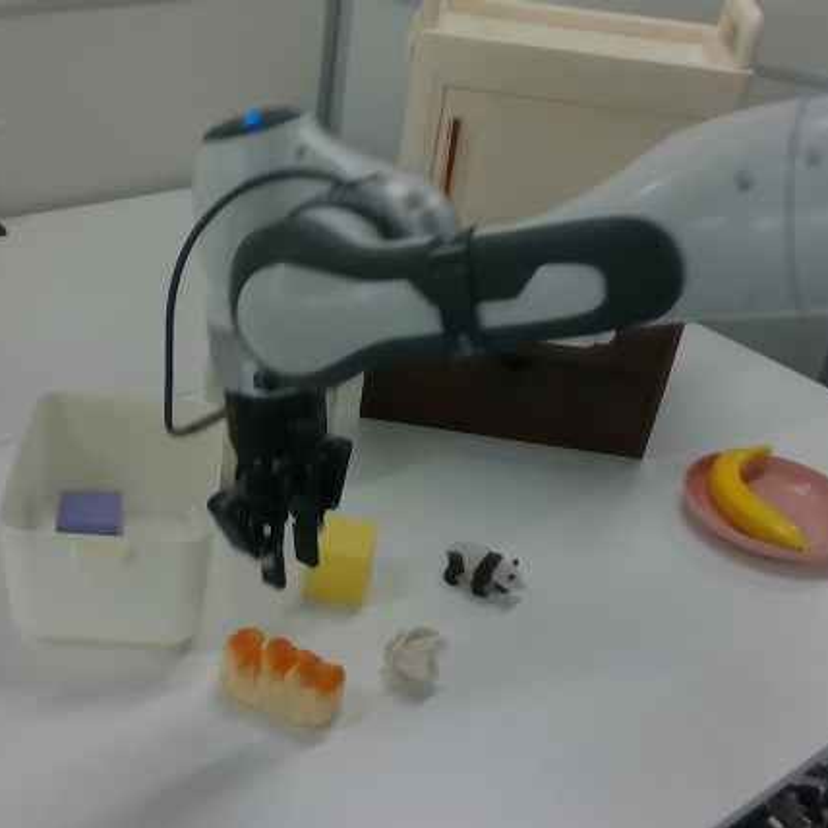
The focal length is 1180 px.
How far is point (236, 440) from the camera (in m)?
0.86
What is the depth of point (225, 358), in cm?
81.9
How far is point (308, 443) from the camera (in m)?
0.86
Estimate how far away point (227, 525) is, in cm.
87.9
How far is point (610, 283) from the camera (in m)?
0.60
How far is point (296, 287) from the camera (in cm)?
65.8
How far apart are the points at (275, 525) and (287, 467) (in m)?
0.04
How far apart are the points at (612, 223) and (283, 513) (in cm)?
37.7
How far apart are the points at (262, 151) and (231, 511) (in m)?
0.26
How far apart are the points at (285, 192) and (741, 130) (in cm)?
27.9
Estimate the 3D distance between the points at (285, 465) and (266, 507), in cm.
4.4
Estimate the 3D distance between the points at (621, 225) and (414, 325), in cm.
12.1
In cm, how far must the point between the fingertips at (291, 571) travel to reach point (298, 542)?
2.4
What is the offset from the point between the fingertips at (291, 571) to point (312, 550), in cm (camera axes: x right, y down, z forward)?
1.7, -1.7, -0.3
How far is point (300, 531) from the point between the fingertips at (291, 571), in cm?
3.4
